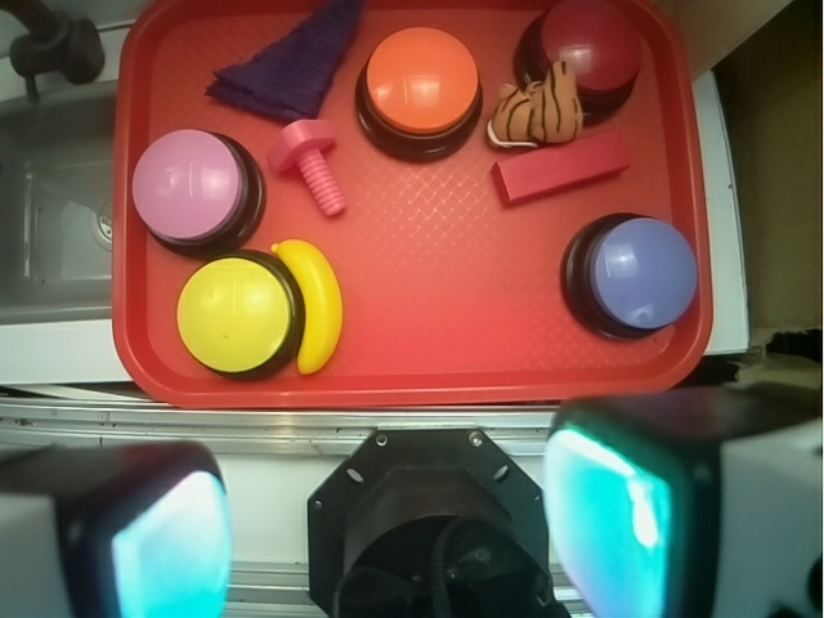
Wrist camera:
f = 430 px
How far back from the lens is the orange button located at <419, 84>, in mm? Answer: Roughly 260 millimetres.
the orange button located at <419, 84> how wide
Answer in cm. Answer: Approximately 7.0 centimetres.
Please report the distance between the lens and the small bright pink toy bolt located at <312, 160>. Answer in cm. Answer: Approximately 27.1 centimetres.
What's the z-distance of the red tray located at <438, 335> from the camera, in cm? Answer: Roughly 28.9 centimetres from the viewpoint.
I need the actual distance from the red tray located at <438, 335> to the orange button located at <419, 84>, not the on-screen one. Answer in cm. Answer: I get 16.1 centimetres.
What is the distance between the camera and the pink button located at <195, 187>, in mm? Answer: It's 260 millimetres away.
